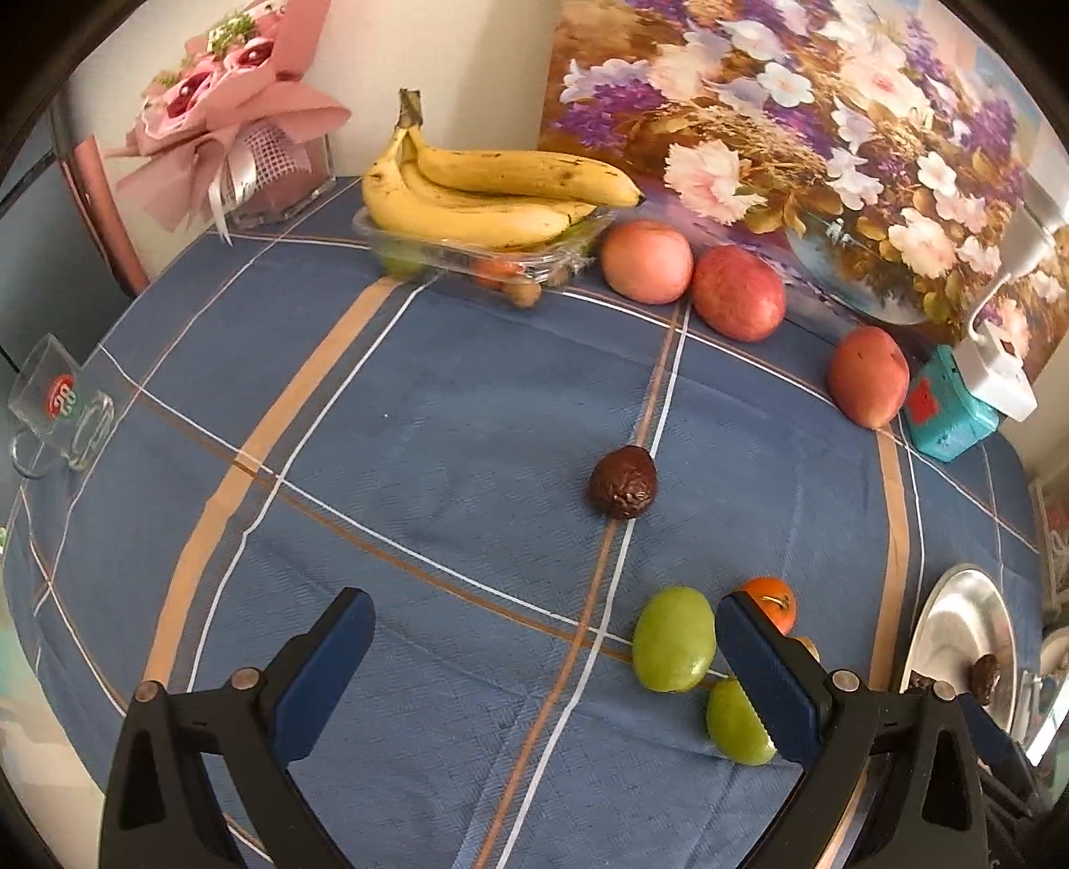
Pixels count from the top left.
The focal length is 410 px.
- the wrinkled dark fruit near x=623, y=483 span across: 3 centimeters
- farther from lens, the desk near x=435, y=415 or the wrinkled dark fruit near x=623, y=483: the desk
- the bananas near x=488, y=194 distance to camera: 25 centimeters
